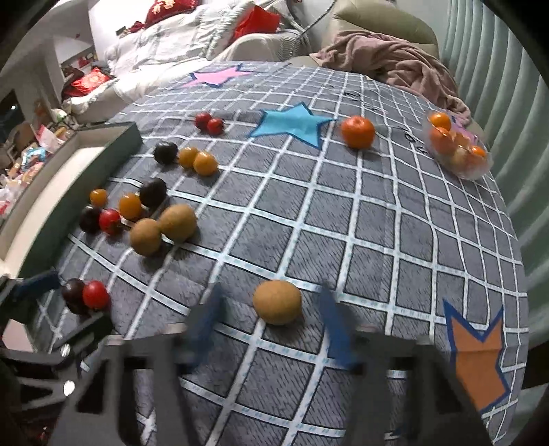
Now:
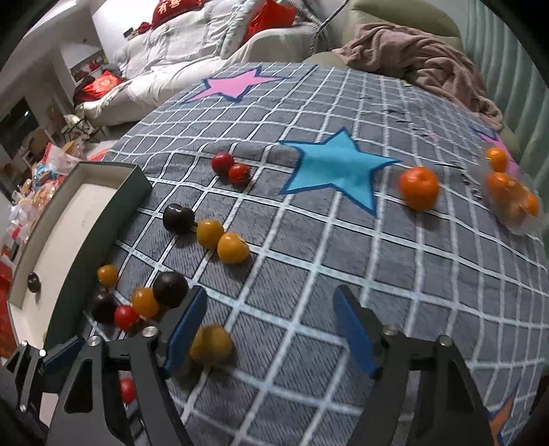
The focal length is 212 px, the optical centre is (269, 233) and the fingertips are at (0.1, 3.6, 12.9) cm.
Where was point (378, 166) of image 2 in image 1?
[325, 121]
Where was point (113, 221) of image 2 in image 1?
[106, 166]
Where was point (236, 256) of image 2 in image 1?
[208, 165]
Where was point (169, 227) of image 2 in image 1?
[158, 158]
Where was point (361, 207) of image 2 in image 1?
[308, 145]
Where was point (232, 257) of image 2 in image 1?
[204, 167]
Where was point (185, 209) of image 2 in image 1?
[171, 144]
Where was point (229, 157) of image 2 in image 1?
[208, 115]
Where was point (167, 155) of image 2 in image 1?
[158, 120]
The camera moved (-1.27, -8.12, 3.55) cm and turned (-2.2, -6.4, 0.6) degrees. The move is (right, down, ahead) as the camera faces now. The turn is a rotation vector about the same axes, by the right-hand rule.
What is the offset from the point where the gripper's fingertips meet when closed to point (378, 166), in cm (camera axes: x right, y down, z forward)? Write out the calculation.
In image 1: (325, 121)
Lens distortion: too large to triangulate
Depth ≈ 17.4 cm
Right of the camera ≈ 10.3 cm
Down from the camera ≈ -6.3 cm
Offset = (right, down, depth) - fingertips = (10.3, -6.3, 17.4) - (0.1, 3.6, 12.9) = (10.2, -9.9, 4.5) cm
Between the fingers? no
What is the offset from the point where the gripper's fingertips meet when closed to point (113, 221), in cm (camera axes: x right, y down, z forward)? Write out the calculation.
In image 1: (106, 166)
Lens distortion: too large to triangulate
Depth ≈ 16.6 cm
Right of the camera ≈ -15.4 cm
Down from the camera ≈ -1.1 cm
Offset = (right, down, depth) - fingertips = (-15.4, -1.1, 16.6) - (0.1, 3.6, 12.9) = (-15.5, -4.7, 3.7) cm
Between the fingers? no
